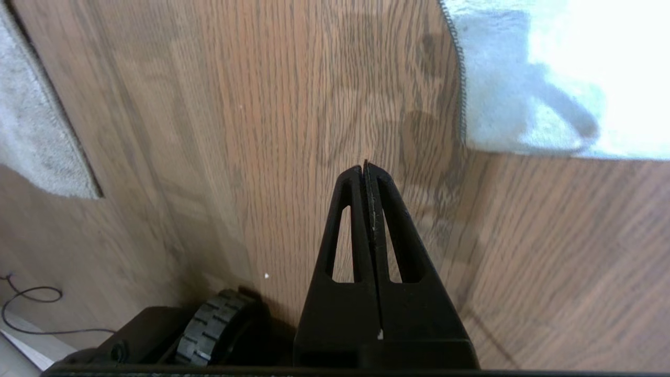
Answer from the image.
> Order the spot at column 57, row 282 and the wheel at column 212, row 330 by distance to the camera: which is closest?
The wheel at column 212, row 330 is the nearer one.
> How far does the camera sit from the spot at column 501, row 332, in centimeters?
Roughly 34.6 centimeters from the viewpoint.
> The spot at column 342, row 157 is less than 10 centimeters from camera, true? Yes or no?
no
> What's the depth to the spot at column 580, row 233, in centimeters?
Maybe 25.8 centimeters.
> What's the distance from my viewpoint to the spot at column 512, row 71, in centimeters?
The spot at column 512, row 71 sits about 21.0 centimeters away.
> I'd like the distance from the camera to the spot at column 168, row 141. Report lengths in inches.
15.9 inches or so.
